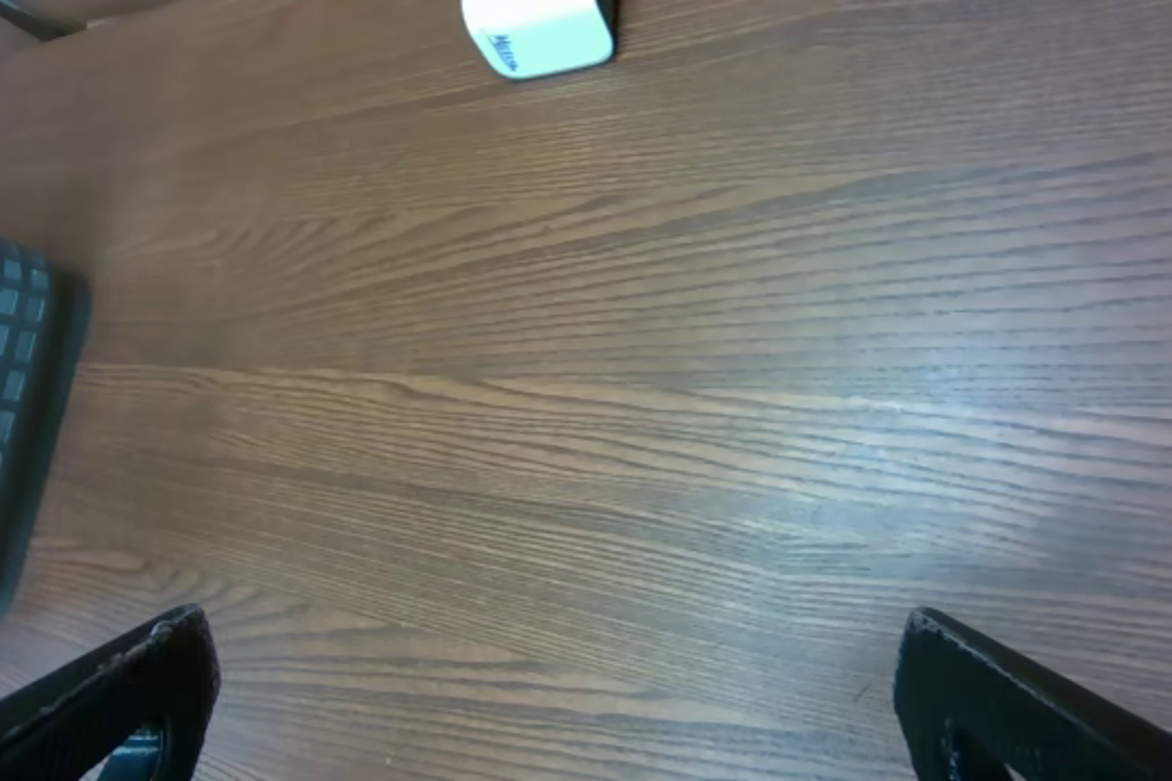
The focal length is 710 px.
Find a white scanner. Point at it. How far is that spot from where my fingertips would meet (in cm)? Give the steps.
Where the fingertips would meet: pixel (550, 645), depth ≈ 9.5 cm
White scanner: pixel (541, 35), depth ≈ 44.4 cm
Ahead = object depth − fingertip depth = 44.4 − 9.5 = 34.9 cm
Right of the fingertips ≈ -0.6 cm
Down from the fingertips ≈ -25.7 cm
Straight-line distance = √(ahead² + right² + down²) = √(34.9² + (-0.6)² + (-25.7)²) = 43.3 cm
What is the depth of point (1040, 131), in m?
0.340
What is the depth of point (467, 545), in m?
0.441
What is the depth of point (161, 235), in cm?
64.4
